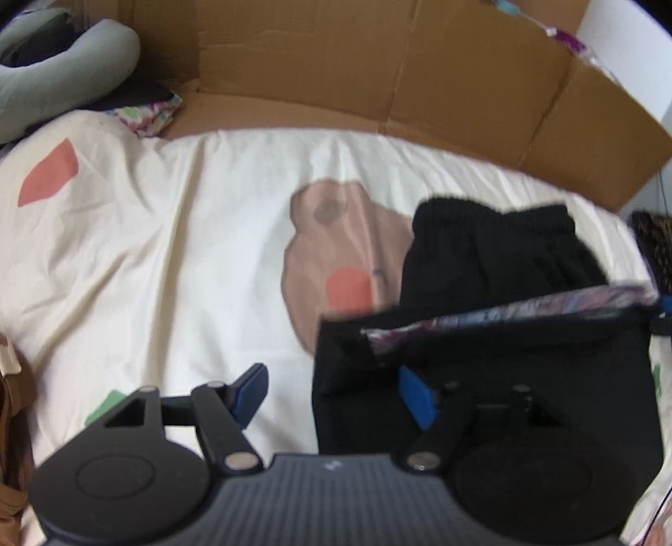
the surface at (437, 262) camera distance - 19.6 cm
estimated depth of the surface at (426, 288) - 19.0 cm
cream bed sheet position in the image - (168, 252)
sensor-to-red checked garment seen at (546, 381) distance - not found
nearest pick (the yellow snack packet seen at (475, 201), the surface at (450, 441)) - no yellow snack packet in this image
